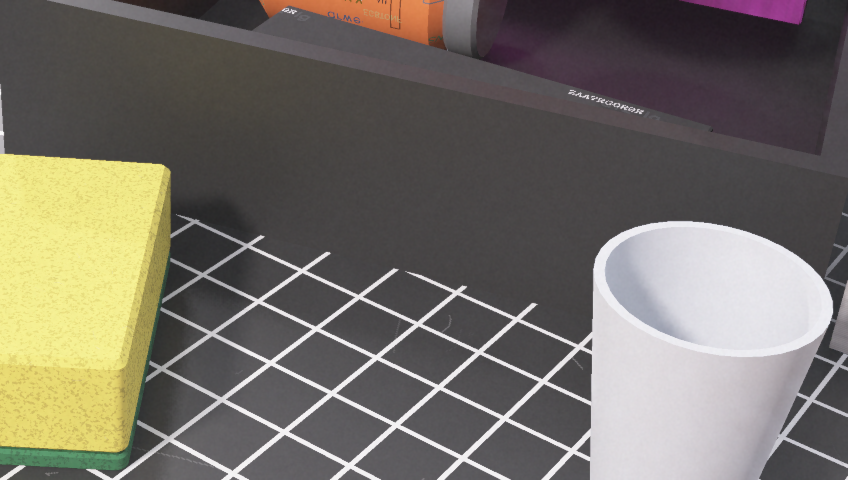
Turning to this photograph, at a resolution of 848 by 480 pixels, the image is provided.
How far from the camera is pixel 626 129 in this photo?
51.2cm

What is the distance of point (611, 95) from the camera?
27.21 inches

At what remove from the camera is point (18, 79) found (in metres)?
0.58

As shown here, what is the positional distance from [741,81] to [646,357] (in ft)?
1.06

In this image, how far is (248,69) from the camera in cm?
54.4

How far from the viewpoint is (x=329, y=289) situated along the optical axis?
0.55 m

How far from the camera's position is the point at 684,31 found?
75.5 centimetres

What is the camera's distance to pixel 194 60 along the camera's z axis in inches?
21.60

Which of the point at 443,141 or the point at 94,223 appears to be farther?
the point at 443,141

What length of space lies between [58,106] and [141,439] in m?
0.15

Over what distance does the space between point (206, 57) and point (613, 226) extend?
15.1 centimetres

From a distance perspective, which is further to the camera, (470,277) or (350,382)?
(470,277)

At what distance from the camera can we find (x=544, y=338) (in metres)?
0.54

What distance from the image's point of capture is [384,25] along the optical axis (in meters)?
0.68

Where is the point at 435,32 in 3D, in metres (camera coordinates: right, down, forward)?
(0.005, -0.088, 0.676)

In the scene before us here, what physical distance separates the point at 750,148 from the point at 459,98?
9.6cm

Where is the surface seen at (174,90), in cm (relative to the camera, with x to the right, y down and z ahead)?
(-8.8, -5.3, 55.7)

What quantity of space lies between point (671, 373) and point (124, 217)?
0.19 meters

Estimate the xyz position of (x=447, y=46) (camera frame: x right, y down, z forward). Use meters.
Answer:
(0.010, -0.083, 0.682)

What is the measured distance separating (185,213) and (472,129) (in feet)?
0.39
